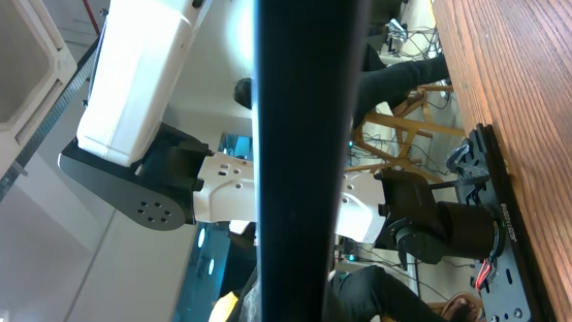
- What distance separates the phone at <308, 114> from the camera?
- approximately 0.04 m
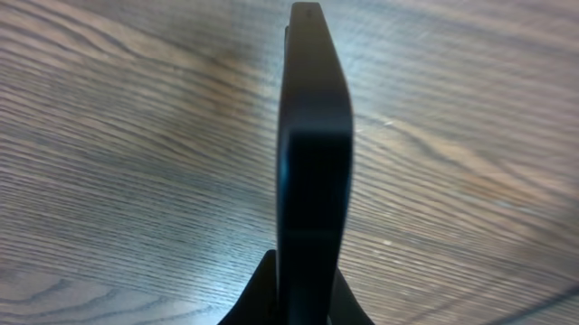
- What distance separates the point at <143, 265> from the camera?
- approximately 0.19 m
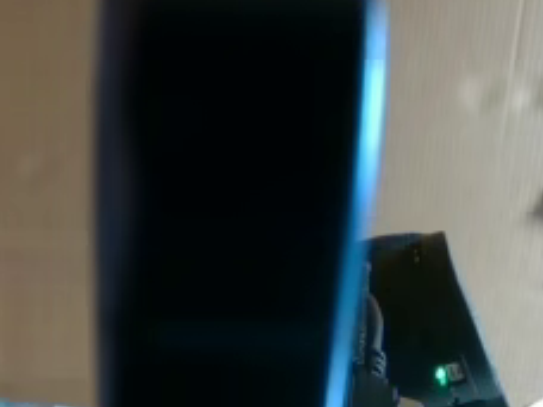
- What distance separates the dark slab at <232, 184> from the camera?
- approximately 0.05 m
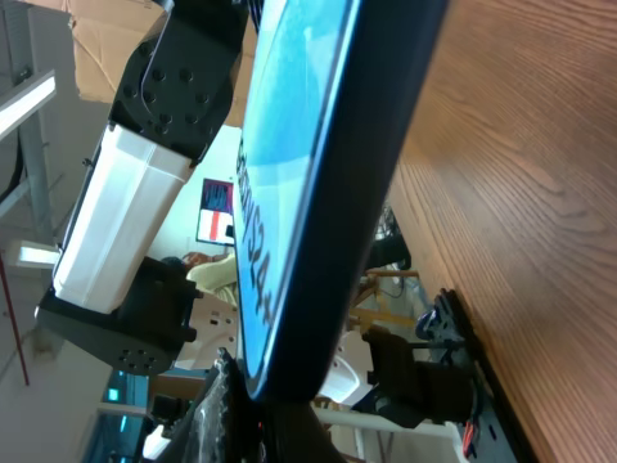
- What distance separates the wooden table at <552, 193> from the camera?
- approximately 0.46 m
